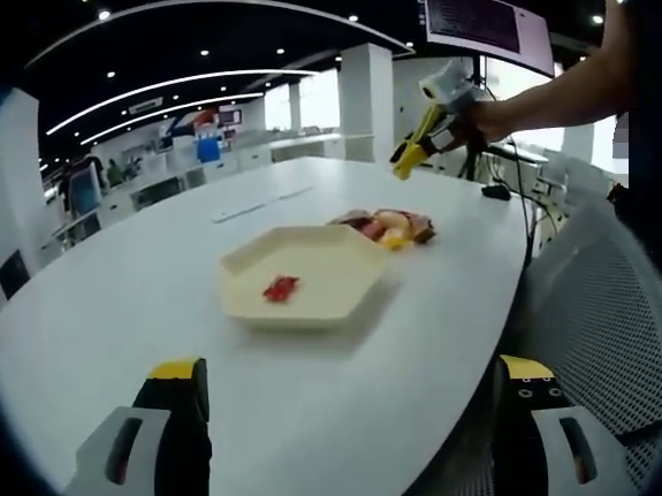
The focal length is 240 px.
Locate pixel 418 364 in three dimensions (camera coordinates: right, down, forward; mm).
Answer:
(77, 103, 188)

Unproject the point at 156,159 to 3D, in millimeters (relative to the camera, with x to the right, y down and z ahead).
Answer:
(-1671, -846, 1754)

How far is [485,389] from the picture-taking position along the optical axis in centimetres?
15.2

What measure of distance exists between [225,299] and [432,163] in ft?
16.410

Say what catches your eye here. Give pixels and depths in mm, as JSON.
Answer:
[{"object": "table", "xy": [143, 289], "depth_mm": 315}]

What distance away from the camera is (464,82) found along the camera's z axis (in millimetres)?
263

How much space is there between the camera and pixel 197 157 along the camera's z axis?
2152 millimetres

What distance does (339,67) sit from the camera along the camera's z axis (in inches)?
176.42

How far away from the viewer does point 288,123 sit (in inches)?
223.43

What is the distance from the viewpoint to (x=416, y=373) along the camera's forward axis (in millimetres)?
180

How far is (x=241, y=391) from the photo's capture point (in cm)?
17.4

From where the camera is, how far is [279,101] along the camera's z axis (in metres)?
5.594

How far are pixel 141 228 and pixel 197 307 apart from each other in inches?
21.88

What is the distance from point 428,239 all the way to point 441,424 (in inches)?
11.97

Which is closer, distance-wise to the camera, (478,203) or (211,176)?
(478,203)

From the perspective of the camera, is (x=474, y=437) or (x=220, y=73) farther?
(x=220, y=73)

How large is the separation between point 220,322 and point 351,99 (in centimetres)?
480.2

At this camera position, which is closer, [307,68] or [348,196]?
[348,196]
